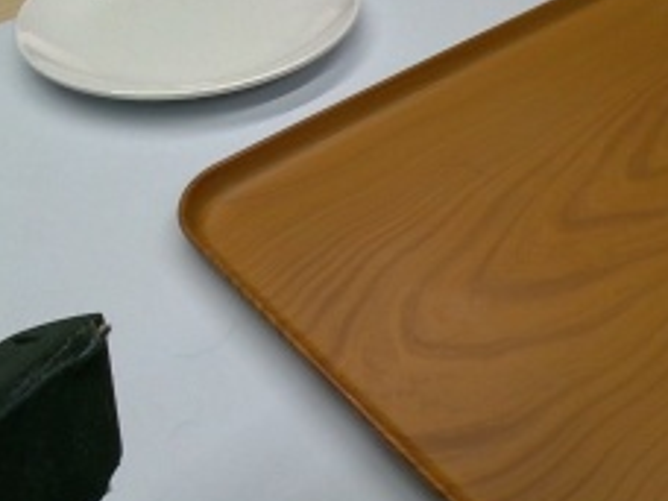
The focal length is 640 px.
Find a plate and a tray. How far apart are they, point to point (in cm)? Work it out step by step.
Plate: pixel (186, 33), depth: about 37.4 cm
Tray: pixel (640, 303), depth: about 24.9 cm
Gap across the image: about 27.3 cm
Depth gap = 37.4 - 24.9 = 12.5 cm
Total distance = sqrt(gap across the image^2 + depth gap^2) = sqrt(27.3^2 + 12.5^2) = 30.0 cm
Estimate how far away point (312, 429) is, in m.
0.22
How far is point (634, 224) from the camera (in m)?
0.28
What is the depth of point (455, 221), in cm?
27.7
